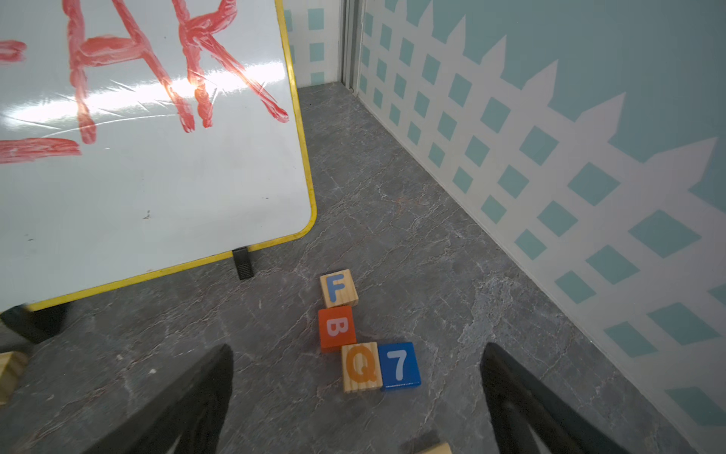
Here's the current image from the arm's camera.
1. To move the whiteboard at (127, 204) toward the frame edge it is already nearest, should the wrist yaw left or right?
right
2. Should a rope on the whiteboard at (127, 204) be pulled leftwards to centre it in the frame?
no
